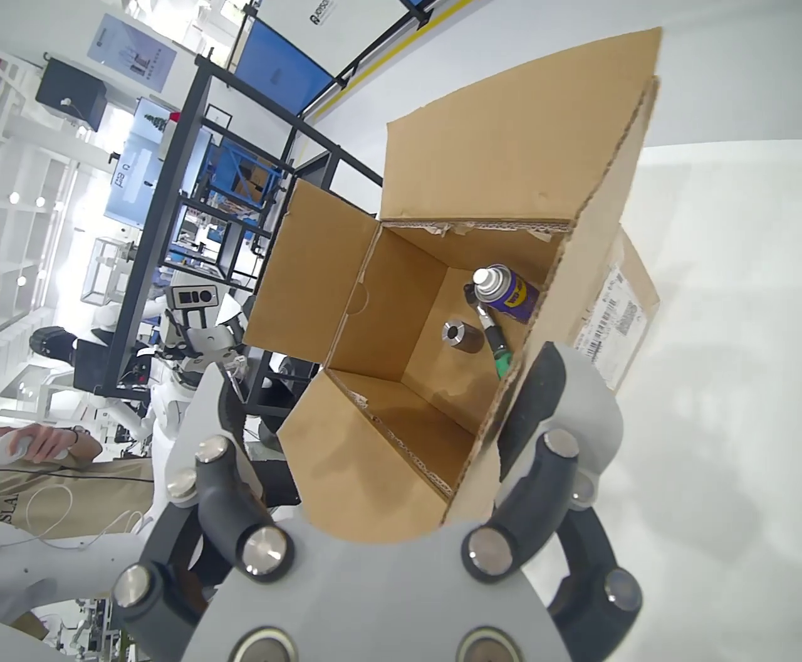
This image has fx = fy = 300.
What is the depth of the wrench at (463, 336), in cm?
41.9
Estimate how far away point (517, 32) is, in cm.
144.3
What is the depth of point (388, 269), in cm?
44.0
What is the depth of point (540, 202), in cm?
23.8
